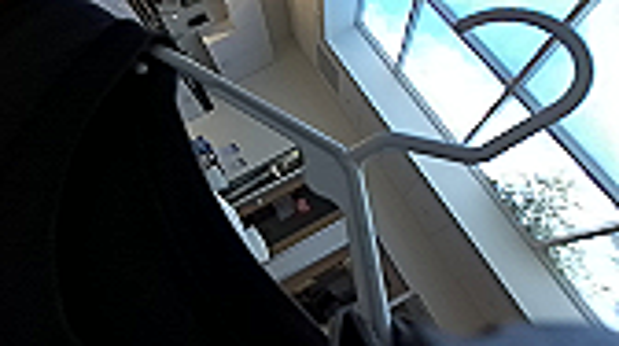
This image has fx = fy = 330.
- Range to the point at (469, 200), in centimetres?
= 356.1
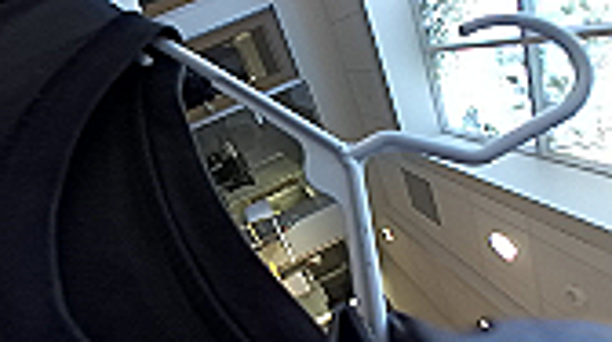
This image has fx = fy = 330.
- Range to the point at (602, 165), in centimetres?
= 225.1
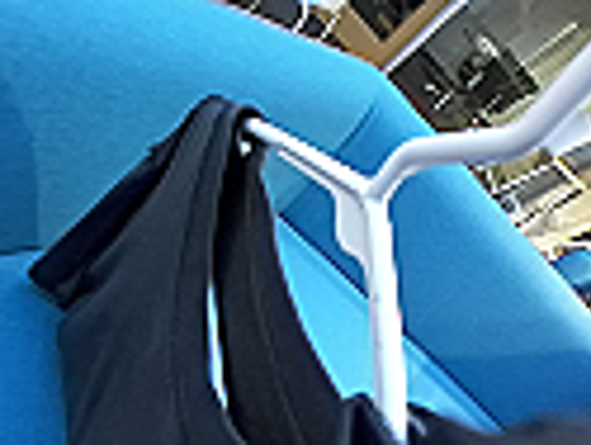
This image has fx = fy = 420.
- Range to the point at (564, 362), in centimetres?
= 93.2
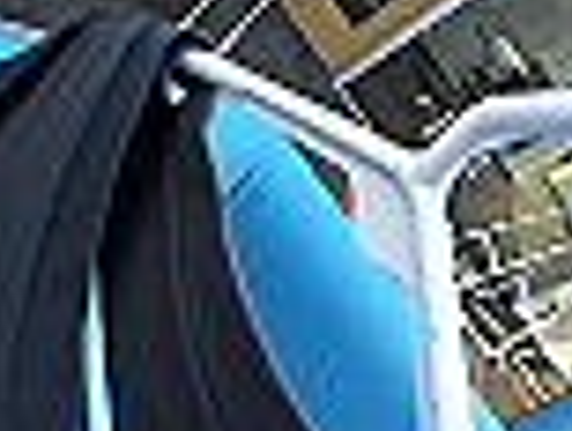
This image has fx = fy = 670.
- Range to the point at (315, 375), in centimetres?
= 84.2
